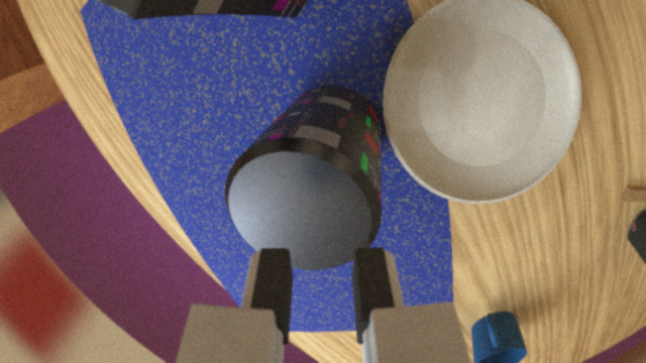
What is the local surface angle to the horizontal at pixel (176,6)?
90°.

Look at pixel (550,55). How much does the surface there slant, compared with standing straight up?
63°.

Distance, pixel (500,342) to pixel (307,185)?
32.2 centimetres.

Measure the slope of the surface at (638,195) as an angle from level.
2°.

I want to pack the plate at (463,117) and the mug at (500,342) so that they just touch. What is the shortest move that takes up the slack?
16.2 centimetres.

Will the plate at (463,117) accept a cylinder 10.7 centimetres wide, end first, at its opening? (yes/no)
Yes.

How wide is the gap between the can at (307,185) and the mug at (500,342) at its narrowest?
23.5 centimetres.

